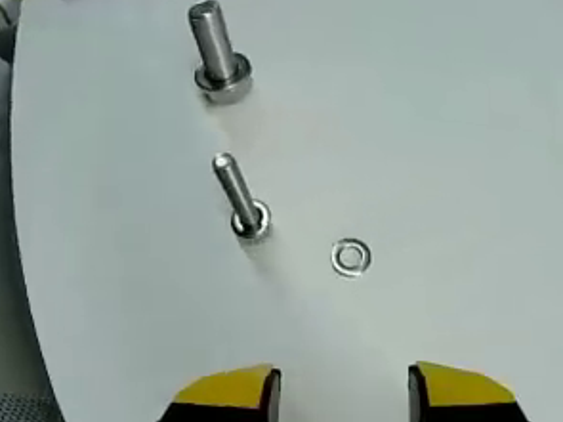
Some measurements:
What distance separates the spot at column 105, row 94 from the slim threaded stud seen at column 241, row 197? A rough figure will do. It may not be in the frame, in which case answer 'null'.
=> approximately 18cm
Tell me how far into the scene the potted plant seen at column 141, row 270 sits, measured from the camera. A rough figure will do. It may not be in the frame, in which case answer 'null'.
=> null
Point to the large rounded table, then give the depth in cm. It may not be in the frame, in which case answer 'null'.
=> column 550, row 79, 23cm
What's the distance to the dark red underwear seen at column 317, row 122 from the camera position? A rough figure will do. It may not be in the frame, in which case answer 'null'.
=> null
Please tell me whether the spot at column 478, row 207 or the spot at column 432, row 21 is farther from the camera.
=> the spot at column 432, row 21
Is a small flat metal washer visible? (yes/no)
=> yes
